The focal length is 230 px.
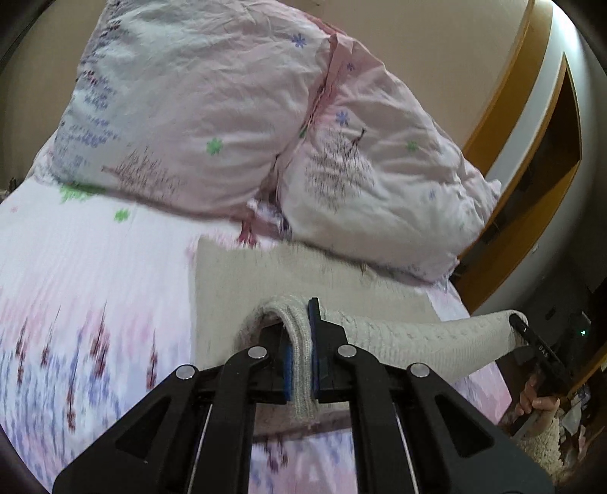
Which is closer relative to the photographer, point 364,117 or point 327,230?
point 364,117

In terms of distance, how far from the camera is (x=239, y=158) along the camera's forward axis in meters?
0.310

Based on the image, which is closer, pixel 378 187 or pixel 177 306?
pixel 177 306

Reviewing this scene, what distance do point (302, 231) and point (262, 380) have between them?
33.8 cm

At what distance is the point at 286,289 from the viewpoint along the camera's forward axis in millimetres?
317

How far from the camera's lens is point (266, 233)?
1.335ft

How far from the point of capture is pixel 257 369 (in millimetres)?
71

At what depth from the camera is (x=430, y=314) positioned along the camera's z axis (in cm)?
44.9

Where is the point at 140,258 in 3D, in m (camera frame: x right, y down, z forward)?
(-0.198, 0.014, 0.236)

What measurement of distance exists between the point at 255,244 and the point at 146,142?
23.1cm

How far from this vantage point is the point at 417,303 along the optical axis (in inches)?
18.25

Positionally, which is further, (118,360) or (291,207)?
(291,207)

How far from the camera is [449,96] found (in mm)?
387

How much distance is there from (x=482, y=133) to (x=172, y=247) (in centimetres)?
78.2

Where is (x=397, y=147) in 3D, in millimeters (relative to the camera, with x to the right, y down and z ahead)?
(164, -171, 350)

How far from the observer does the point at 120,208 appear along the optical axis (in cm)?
26.1

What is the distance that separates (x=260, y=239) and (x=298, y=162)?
14.3cm
